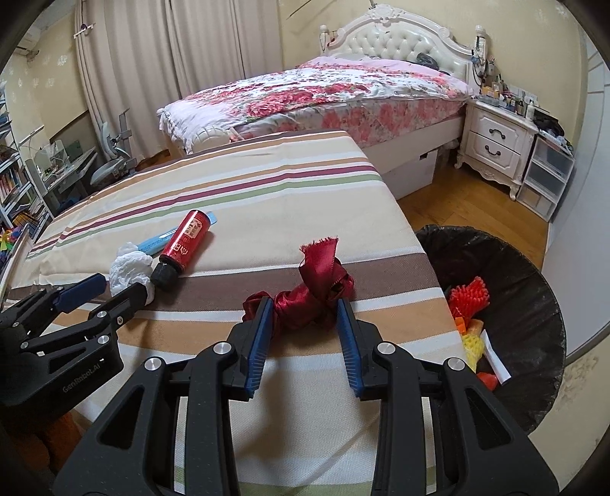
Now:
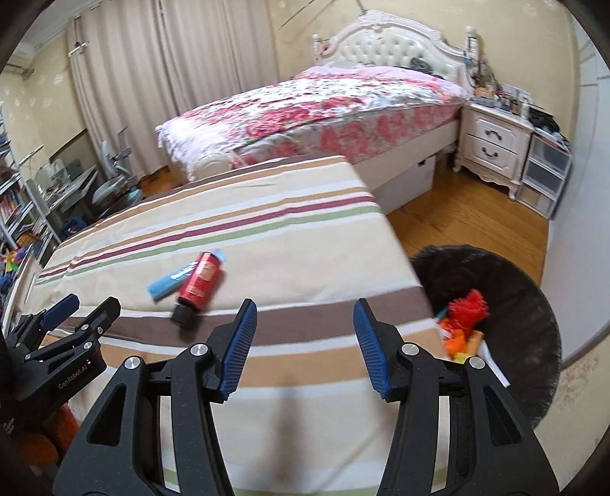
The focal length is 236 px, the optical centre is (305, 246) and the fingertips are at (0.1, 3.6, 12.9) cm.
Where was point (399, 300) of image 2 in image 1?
[403, 266]
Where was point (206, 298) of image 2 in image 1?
[191, 257]
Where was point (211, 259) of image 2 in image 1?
[198, 217]
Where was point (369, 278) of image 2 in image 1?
[369, 243]
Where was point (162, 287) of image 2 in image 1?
[147, 248]
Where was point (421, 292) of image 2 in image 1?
[426, 260]
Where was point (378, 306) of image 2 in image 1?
[380, 272]
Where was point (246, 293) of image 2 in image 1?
[237, 254]
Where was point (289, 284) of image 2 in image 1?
[283, 246]
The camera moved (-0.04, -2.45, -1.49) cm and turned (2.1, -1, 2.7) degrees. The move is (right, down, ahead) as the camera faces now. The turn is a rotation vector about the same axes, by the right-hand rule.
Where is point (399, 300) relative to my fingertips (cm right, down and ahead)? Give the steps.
Match in image 1: (403, 266)
Lens distortion: too large to triangulate
Depth ≈ 16.3 cm
Right of the camera ≈ 7.0 cm
Down from the camera ≈ 4.0 cm
From the fingertips = (right, down, depth) - fingertips = (7.0, 4.0, 16.3) - (0.1, 3.6, 12.9) = (6.9, 0.4, 3.4) cm
Would closing now pinch that exact spot? no
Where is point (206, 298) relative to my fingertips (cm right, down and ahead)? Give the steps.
Match in image 1: (191, 257)
Lens distortion: too large to triangulate
Depth ≈ 18.9 cm
Right of the camera ≈ -8.7 cm
Down from the camera ≈ 4.6 cm
From the fingertips = (right, down, depth) - fingertips = (-8.7, 4.6, 18.9) - (0.1, 3.6, 12.9) = (-8.8, 1.0, 6.0) cm
Would closing now pinch that exact spot? no
